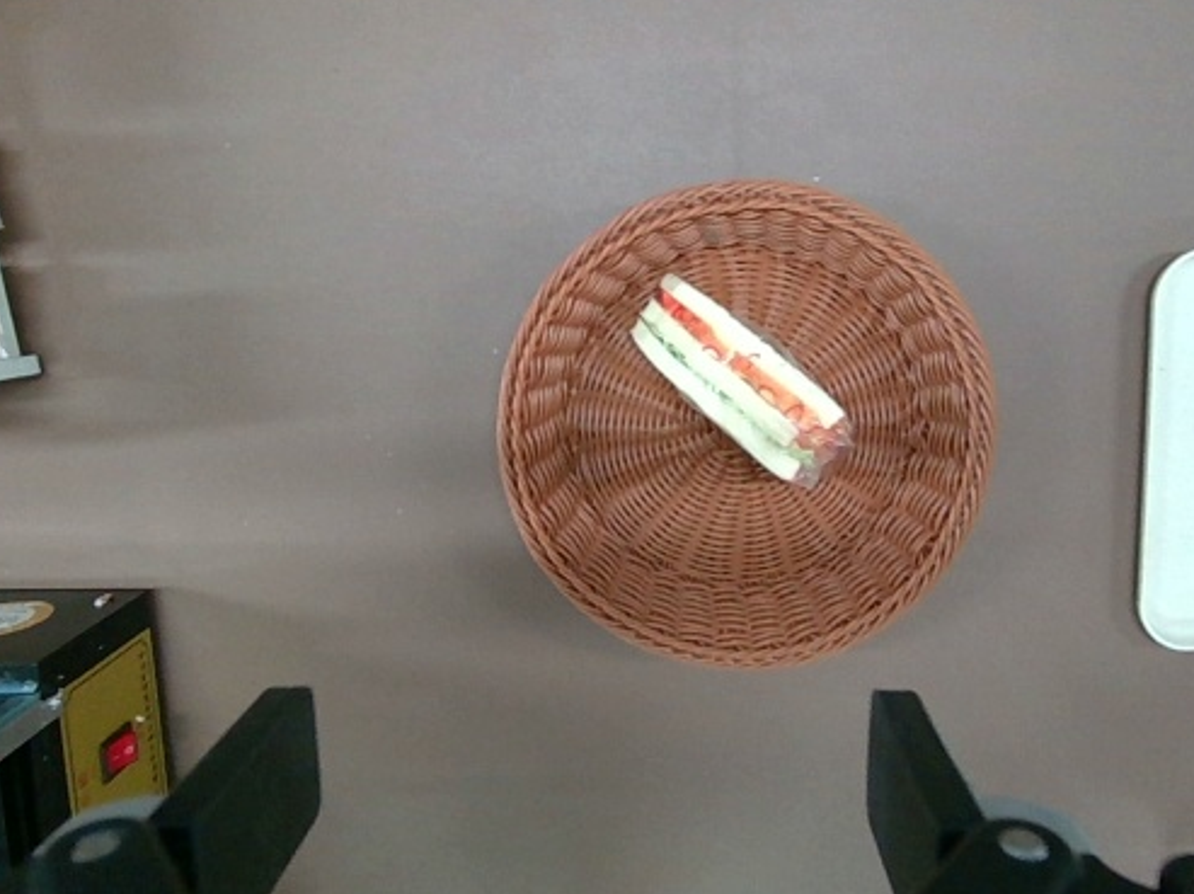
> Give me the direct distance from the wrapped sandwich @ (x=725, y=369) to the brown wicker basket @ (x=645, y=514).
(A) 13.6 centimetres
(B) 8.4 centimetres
A
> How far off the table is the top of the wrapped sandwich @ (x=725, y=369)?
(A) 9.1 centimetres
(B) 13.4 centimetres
B
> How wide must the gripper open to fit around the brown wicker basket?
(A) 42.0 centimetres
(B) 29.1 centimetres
B
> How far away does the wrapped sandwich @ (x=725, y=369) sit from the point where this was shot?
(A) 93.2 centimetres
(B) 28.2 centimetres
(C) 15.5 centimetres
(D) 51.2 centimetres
D
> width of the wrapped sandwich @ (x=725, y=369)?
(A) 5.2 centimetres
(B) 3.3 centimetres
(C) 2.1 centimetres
A
